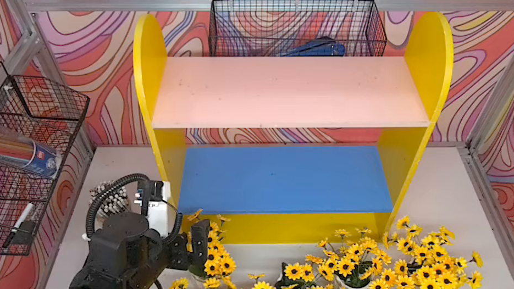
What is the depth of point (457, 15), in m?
0.957
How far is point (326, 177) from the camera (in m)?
0.957
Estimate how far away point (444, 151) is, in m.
1.247
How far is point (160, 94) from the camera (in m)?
0.754
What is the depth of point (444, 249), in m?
0.852
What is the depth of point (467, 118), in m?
1.199
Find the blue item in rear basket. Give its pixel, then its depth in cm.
(327, 46), 87.8 cm
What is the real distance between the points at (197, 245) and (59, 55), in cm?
71.1
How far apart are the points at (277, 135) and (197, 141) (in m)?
0.247
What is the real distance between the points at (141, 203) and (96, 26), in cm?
61.8
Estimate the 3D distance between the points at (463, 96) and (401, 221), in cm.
48.7
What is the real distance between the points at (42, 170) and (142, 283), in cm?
36.5
